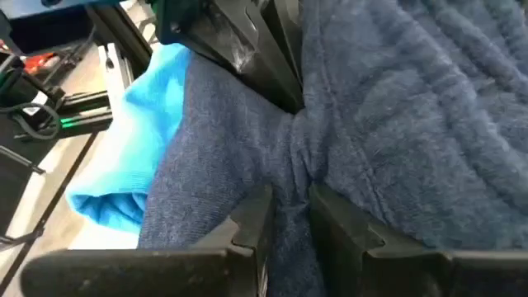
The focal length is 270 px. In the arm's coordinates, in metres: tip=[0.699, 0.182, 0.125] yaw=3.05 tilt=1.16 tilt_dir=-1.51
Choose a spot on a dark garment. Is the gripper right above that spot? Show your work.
Dark garment: pixel (290, 176)
Spot straight below the gripper: (290, 195)
Error right in the image ≈ 0.003 m
Error up in the image ≈ 0.001 m
Image right, in the arm's axes = (cos(yaw), sin(yaw)) = (cos(3.05), sin(3.05)) = (-0.996, 0.091)
Image up, in the arm's axes = (-sin(yaw), cos(yaw)) = (-0.091, -0.996)
Move = error right × image right + error up × image up = 0.003 × (-0.996, 0.091) + 0.001 × (-0.091, -0.996) = (-0.003, -0.001) m
Target = tip + move = (0.699, 0.182) + (-0.003, -0.001) = (0.696, 0.181) m
Distance to move = √((-0.003)² + (-0.001)²) = 0.003 m
Lined up (within 0.02 m)? 0.003 < 0.02, so yes
